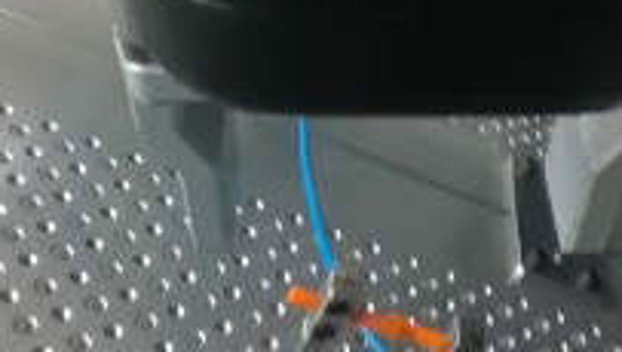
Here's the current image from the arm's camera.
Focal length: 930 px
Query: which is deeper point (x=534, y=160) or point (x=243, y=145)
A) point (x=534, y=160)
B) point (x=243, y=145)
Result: A
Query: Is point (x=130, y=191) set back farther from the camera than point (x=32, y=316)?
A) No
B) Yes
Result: B
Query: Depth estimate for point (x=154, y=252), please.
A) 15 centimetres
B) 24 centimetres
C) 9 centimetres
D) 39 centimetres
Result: D
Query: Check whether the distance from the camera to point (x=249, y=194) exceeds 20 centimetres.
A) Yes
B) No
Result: A
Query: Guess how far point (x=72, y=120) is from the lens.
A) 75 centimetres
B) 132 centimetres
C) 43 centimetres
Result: C
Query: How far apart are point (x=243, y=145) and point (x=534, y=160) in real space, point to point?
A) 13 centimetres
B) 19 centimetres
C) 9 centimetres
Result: B
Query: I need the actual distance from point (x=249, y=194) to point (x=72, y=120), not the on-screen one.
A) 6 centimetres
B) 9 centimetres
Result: B
